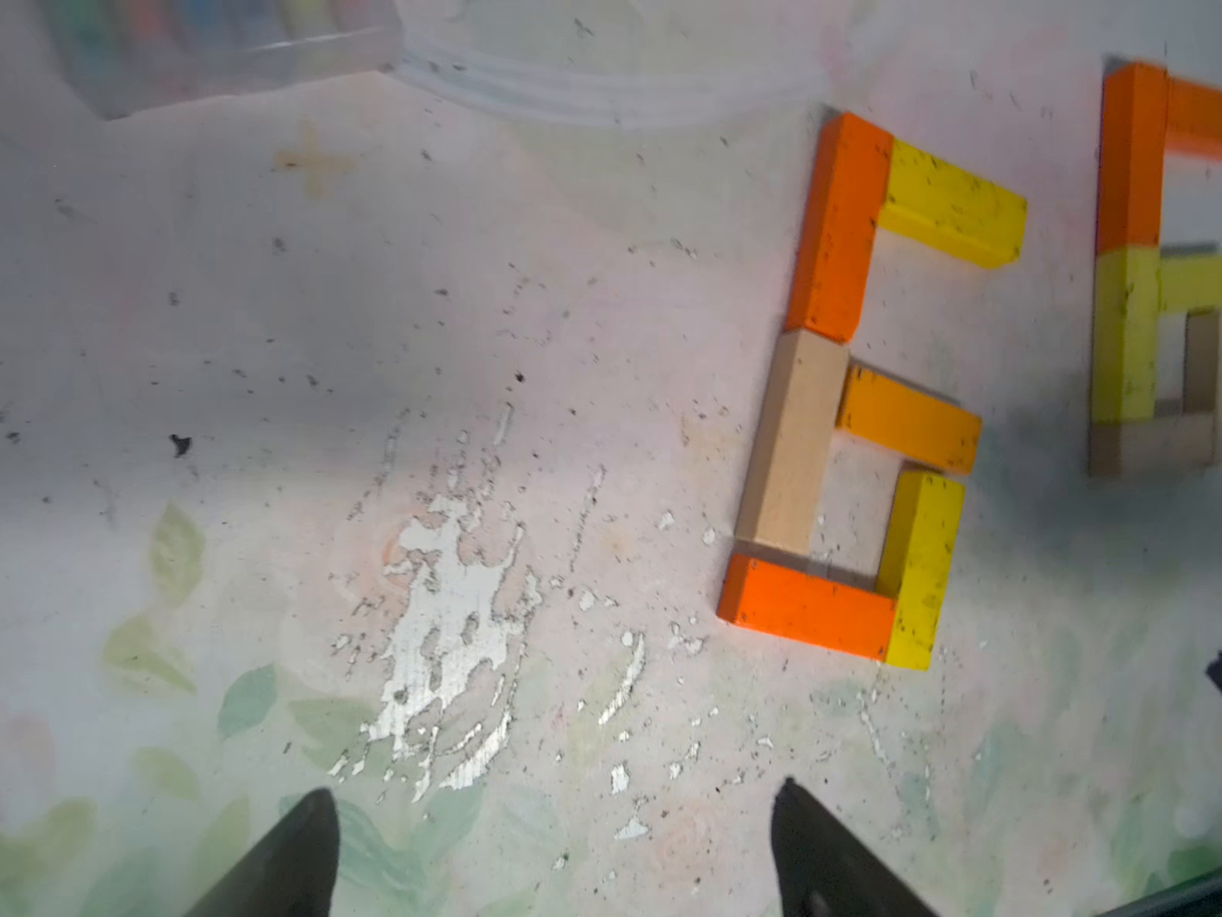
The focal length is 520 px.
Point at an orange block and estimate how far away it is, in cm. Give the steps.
Location: (853, 160)
Edges: (820, 333), (861, 118)
Size in the image = sqrt((861 - 820)**2 + (333 - 118)**2) = 219 px
True size ~ 9.0 cm
Distance = focal length * true size / size in the image = 520 * 9.0 / 219 = 21.4 cm
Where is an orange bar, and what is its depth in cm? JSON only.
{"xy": [1132, 127], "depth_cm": 28.4}
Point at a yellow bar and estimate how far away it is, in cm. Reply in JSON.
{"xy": [946, 208], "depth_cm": 24.5}
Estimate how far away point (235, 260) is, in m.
0.172
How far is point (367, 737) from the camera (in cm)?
19.5
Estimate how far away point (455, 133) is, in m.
0.189
